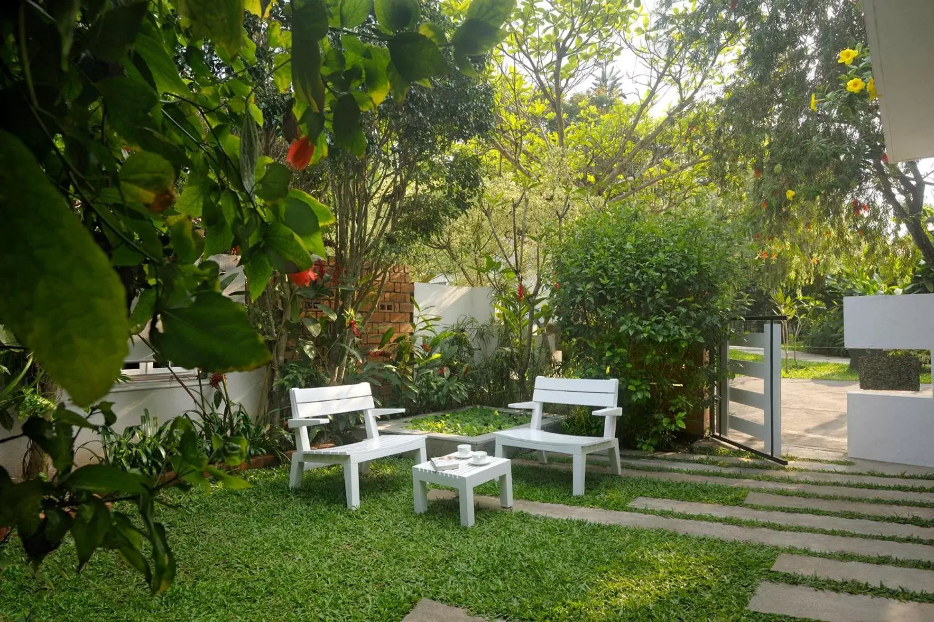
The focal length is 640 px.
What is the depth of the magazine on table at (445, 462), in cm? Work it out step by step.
Opposite edges: (431, 464), (465, 460)
Physical size: about 22.7 cm
Size in the image = sqrt((465 - 431)^2 + (464 - 460)^2) = 34 px
Distance = focal length * physical size / size in the image = 640 * 22.7 / 34 = 427.3 cm
